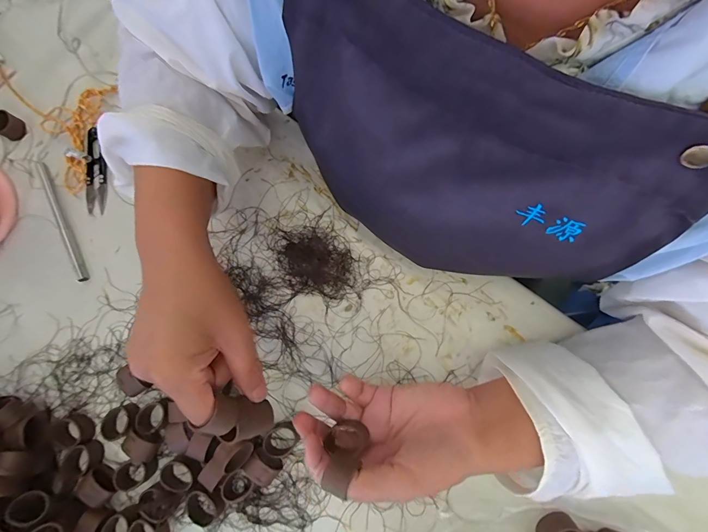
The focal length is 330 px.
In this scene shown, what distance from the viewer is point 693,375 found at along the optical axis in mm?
219

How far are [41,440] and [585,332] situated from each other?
0.497 metres

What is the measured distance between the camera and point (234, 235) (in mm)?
364

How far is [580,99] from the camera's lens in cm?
14.2

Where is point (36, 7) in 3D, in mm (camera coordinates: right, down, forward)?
(-400, -325, 421)

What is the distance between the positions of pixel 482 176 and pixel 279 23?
0.529ft

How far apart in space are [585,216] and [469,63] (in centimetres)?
11.3

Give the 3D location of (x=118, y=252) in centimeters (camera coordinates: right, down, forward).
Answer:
(-26.0, -1.5, 37.0)

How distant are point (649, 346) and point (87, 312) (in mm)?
503

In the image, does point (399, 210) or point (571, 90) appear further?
point (399, 210)

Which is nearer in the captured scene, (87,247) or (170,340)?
(170,340)

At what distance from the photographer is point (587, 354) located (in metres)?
0.260

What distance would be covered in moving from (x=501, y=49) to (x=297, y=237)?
25.3cm

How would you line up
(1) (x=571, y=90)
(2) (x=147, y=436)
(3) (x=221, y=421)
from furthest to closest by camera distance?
(2) (x=147, y=436) → (3) (x=221, y=421) → (1) (x=571, y=90)

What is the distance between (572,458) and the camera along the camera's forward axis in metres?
0.223

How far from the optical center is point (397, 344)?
0.331 meters

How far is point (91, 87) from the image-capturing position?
39.4cm

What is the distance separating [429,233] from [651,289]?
0.510 feet

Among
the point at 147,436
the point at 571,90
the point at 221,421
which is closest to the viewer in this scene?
the point at 571,90

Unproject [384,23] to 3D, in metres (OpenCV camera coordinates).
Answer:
(0.015, -0.120, 0.166)

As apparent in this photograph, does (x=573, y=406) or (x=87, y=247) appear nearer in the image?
(x=573, y=406)

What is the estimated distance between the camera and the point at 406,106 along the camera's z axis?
19.4 centimetres

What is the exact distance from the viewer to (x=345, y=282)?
0.343 metres
